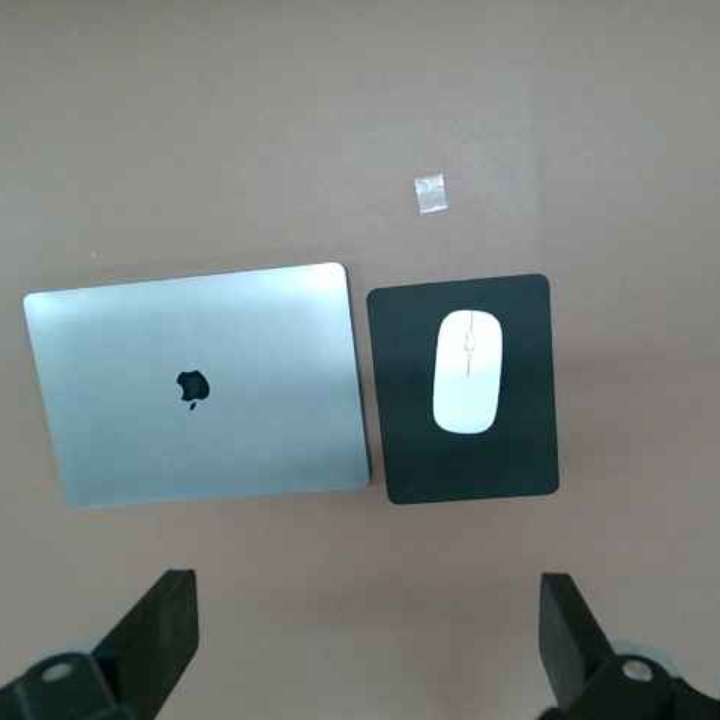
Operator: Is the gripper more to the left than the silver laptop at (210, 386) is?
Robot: no
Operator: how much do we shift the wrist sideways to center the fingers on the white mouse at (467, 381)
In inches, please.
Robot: right: 2.5 inches
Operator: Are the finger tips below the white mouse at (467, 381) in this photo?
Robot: yes
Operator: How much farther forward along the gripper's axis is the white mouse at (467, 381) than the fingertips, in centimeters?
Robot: 36.2 centimeters
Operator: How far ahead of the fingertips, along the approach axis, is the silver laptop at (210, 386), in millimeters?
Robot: 382 millimeters
